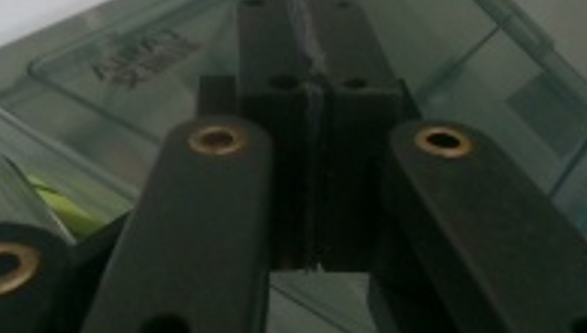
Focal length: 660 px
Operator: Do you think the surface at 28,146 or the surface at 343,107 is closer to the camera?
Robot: Going with the surface at 343,107.
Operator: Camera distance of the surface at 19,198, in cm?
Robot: I'd say 16.9 centimeters.
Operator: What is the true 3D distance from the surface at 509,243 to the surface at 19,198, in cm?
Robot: Estimated: 13.9 centimeters.
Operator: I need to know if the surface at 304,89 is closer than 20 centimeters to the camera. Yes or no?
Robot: Yes.
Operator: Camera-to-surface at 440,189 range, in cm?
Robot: The surface at 440,189 sits about 7.3 centimeters away.
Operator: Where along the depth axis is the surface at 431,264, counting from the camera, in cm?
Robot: Roughly 7.1 centimeters from the viewpoint.
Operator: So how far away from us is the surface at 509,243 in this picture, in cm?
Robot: It's roughly 6.5 centimeters from the lens.
